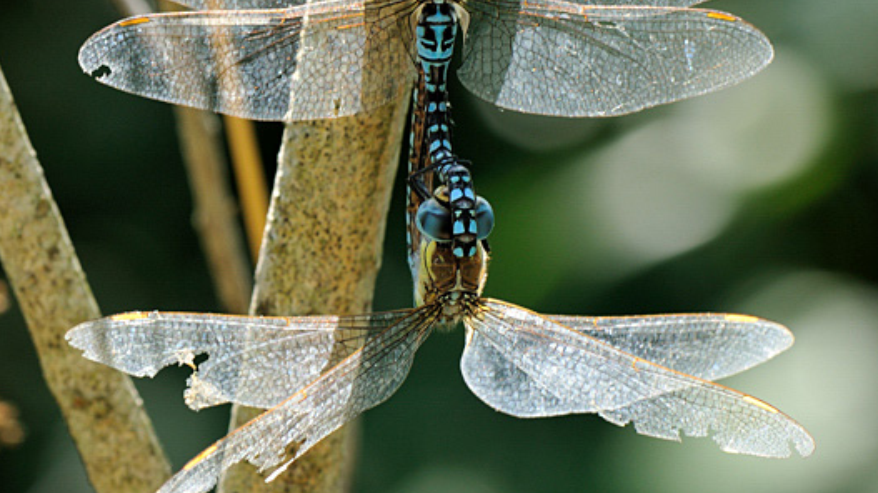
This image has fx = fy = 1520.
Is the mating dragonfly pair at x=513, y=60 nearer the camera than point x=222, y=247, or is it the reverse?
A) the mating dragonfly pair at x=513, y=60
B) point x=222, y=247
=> A
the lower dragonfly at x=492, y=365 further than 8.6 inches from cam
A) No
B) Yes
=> A
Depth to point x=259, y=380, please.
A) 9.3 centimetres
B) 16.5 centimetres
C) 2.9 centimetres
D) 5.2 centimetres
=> B
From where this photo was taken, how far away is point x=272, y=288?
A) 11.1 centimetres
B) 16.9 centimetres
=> B
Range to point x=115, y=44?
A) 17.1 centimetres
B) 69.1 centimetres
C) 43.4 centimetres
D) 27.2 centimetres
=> A
